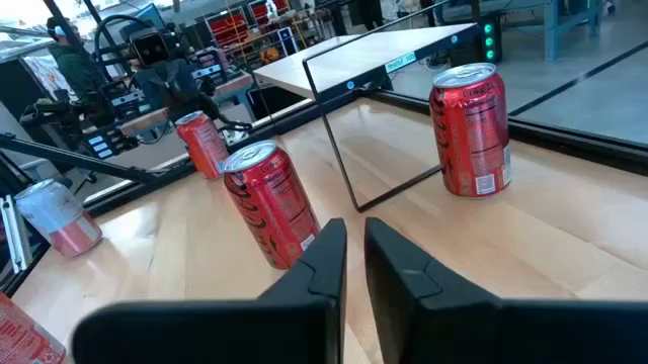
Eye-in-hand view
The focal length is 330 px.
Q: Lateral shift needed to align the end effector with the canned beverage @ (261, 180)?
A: Probably 2.5 inches to the left.
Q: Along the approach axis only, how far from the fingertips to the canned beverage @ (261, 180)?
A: It's 6.6 inches.
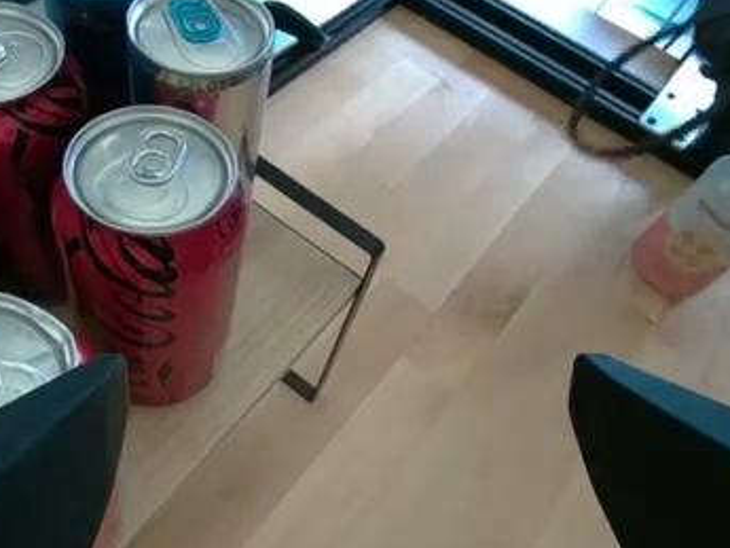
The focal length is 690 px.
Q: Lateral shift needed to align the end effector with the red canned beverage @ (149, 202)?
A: Probably 2.0 inches to the left.
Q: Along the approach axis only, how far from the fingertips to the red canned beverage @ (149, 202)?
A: It's 4.2 inches.
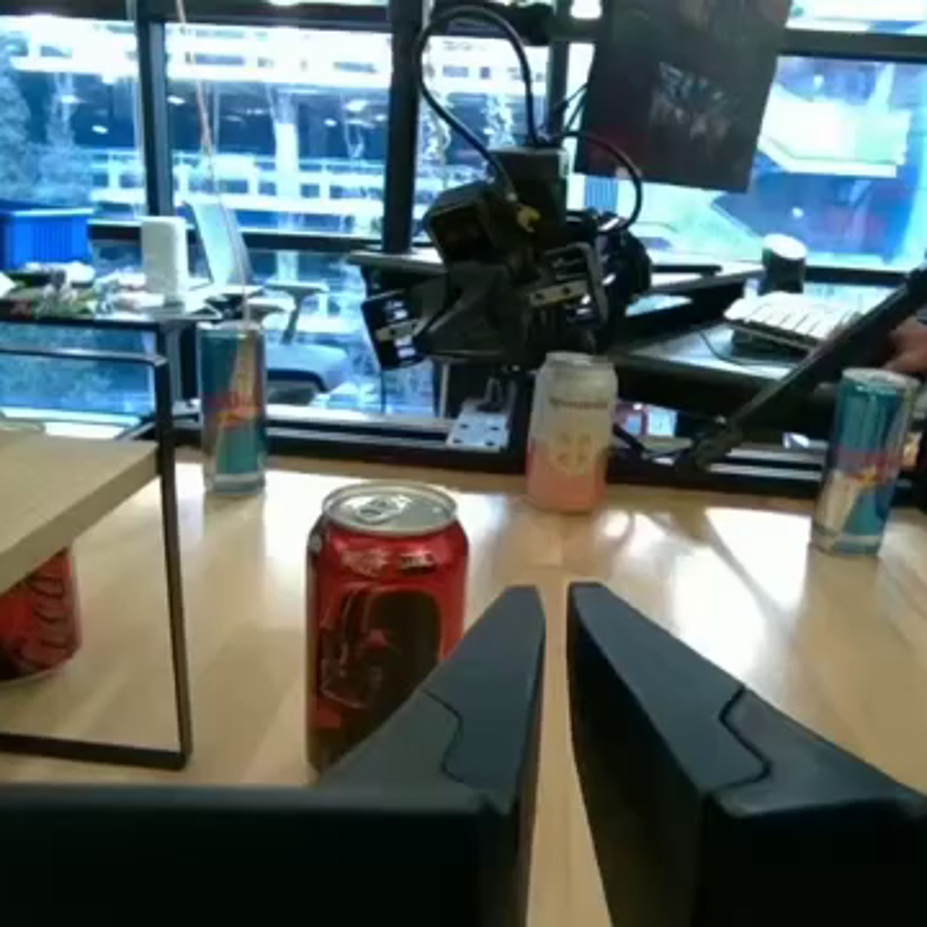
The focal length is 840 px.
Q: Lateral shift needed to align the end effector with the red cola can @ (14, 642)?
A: Probably 9.1 inches to the left.
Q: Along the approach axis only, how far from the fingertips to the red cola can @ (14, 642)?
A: It's 9.8 inches.
